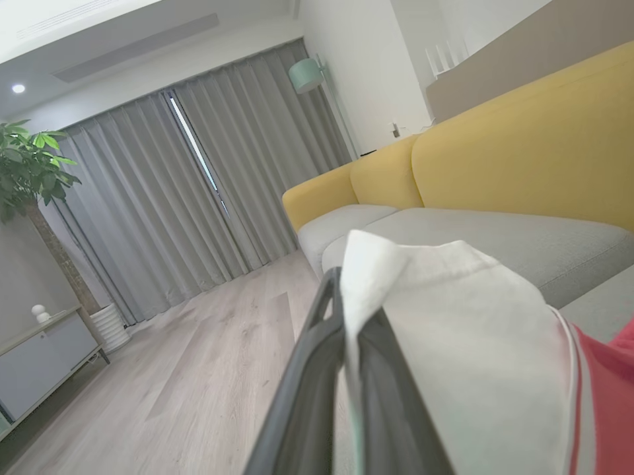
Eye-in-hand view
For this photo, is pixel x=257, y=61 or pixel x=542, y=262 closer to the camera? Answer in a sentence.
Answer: Looking at pixel x=257, y=61 and pixel x=542, y=262, the camera sits closer to pixel x=542, y=262.
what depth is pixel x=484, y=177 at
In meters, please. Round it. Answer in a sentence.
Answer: Pixel x=484, y=177 is at a depth of 1.1 meters.
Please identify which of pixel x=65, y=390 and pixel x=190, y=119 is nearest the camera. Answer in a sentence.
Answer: The nearer to the camera, of pixel x=65, y=390 and pixel x=190, y=119, is pixel x=65, y=390.
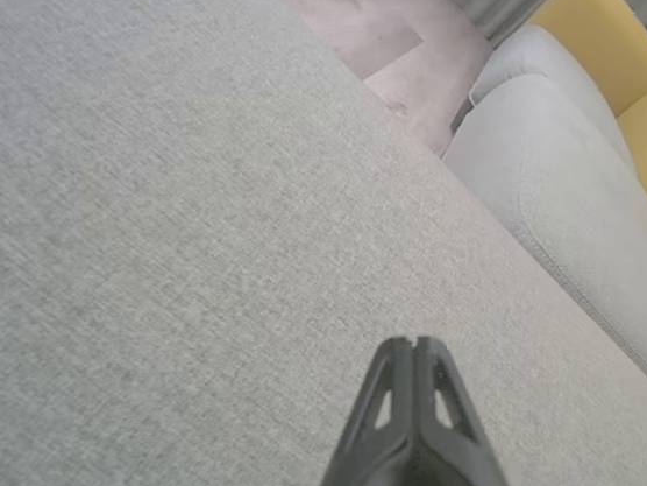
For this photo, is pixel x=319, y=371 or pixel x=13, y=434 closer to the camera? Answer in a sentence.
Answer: Looking at pixel x=319, y=371 and pixel x=13, y=434, the camera sits closer to pixel x=13, y=434.
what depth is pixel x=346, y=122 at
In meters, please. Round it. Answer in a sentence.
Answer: Pixel x=346, y=122 is at a depth of 0.3 meters.
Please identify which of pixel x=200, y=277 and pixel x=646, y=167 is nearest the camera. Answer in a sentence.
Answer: The nearer to the camera, of pixel x=200, y=277 and pixel x=646, y=167, is pixel x=200, y=277.
